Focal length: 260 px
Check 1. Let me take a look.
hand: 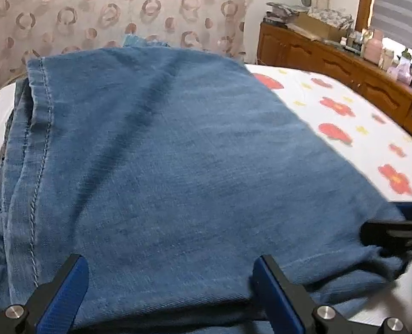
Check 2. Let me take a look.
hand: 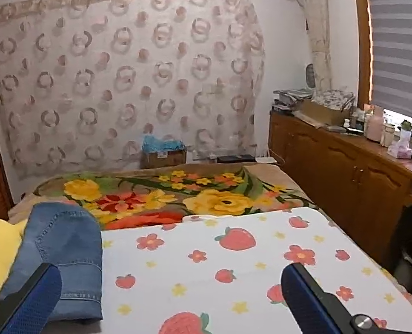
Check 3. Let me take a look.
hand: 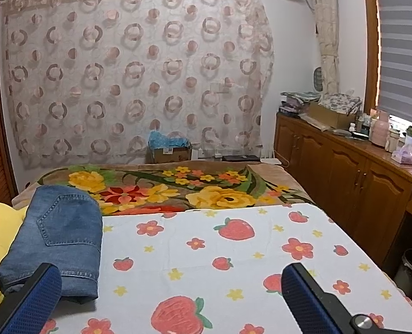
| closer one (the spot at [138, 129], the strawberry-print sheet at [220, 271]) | the strawberry-print sheet at [220, 271] |
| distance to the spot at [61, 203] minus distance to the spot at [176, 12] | -1.45 m |
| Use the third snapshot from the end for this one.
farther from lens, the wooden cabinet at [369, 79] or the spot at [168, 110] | the wooden cabinet at [369, 79] |
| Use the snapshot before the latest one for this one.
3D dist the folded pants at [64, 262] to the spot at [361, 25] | 2.39 m |
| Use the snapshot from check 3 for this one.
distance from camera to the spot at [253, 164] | 1.73 m |
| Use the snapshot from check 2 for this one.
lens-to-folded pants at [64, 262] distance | 0.36 m |
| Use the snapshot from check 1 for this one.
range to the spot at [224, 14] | 1.94 m |
